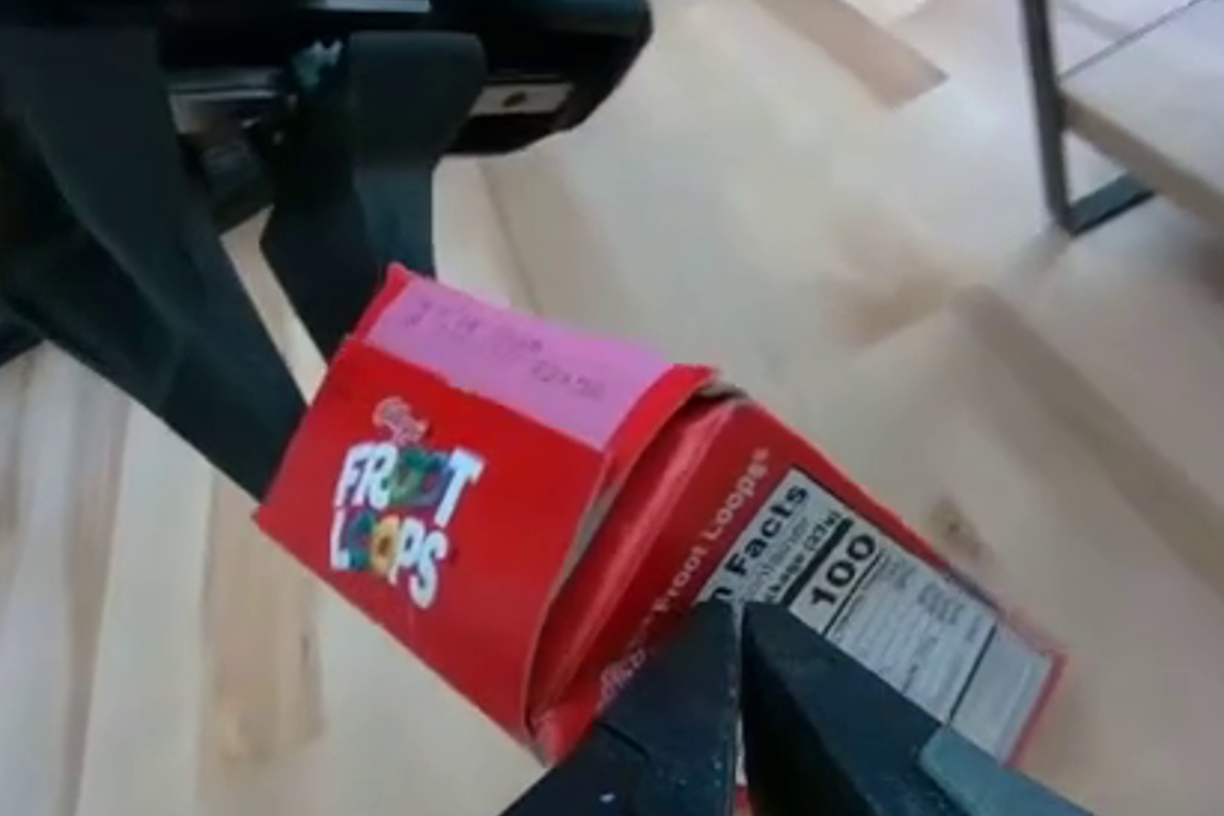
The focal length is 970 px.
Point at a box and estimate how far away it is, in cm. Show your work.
Position in the image: (540, 489)
Endpoints: (537, 747), (770, 416)
Size in the image = √((770 - 537)² + (747 - 416)²) = 405 px
Actual size ≈ 4.6 cm
Depth = focal length · actual size / size in the image = 970 · 4.6 / 405 = 11.0 cm
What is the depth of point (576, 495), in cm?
10.7
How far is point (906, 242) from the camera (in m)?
0.293
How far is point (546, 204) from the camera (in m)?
0.391
